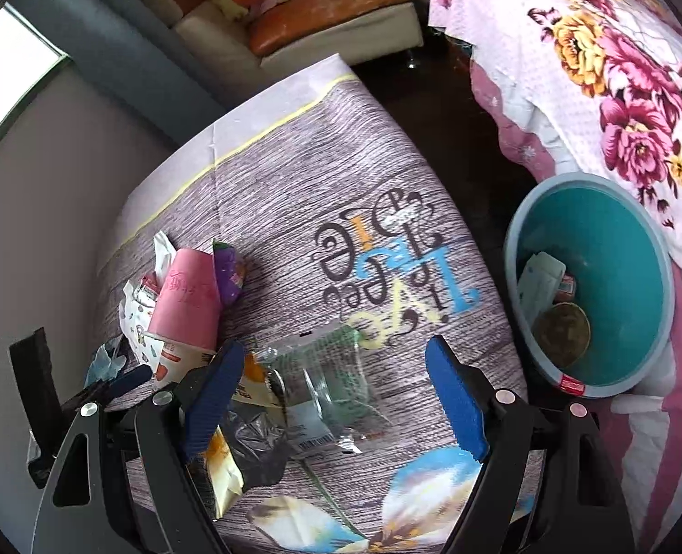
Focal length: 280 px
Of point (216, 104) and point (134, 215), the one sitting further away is point (216, 104).
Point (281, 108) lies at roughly 33 cm from the camera.
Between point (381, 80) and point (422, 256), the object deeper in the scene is point (381, 80).
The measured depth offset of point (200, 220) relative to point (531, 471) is 18 cm.
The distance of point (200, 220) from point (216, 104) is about 77 cm.
